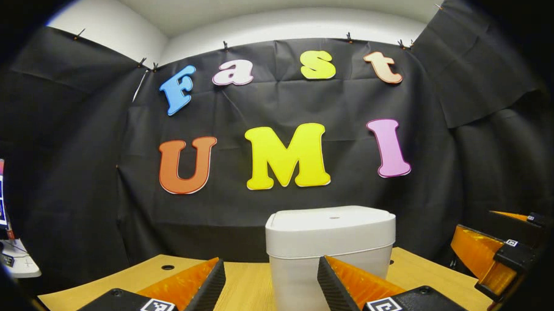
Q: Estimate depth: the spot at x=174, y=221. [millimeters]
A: ~759mm
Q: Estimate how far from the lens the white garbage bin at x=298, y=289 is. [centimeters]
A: ~21.3cm
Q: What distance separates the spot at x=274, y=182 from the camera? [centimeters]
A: ~83.4cm
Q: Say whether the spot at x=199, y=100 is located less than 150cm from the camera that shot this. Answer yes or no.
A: yes
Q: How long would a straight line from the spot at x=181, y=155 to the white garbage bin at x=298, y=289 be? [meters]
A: ~0.880m
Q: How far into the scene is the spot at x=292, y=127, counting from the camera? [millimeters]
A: ~899mm
